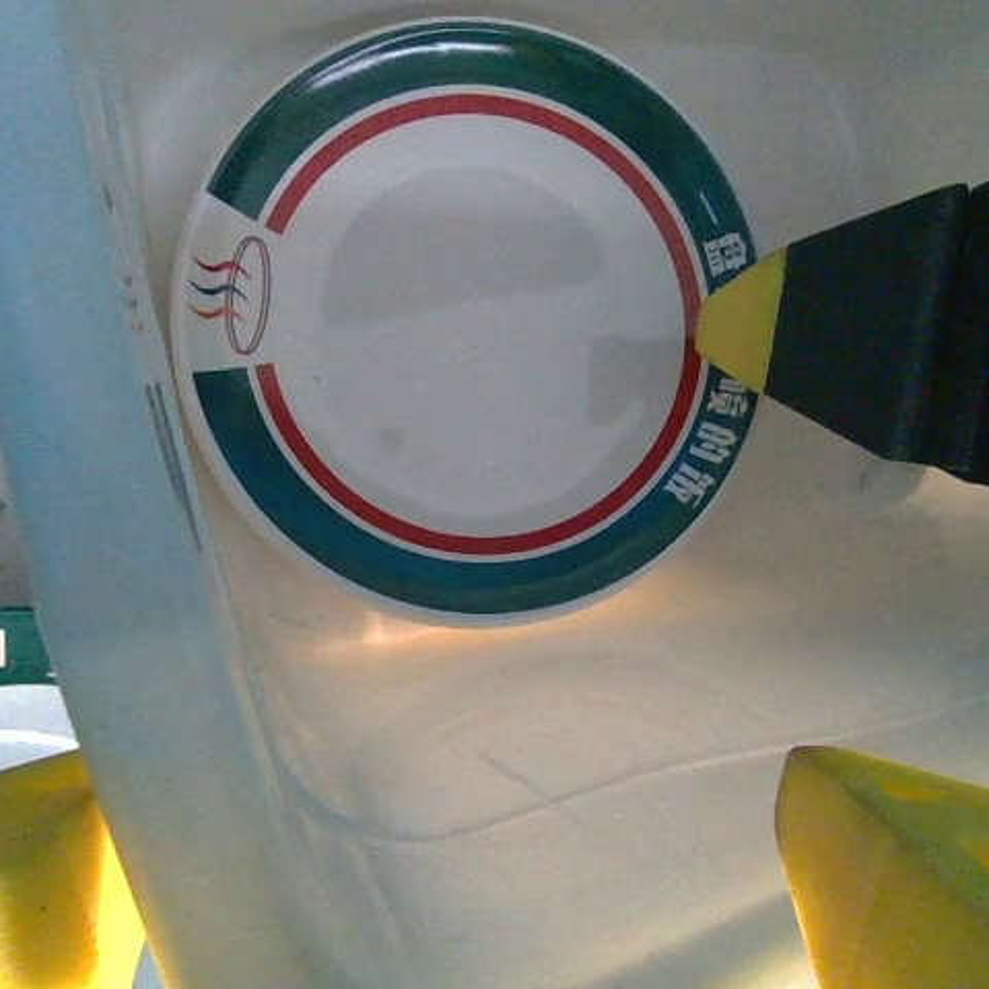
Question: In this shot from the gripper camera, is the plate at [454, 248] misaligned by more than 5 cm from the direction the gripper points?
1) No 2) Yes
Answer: 1)

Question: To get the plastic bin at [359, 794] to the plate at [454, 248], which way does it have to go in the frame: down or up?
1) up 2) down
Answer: 1)

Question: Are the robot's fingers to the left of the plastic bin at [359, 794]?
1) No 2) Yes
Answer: 1)

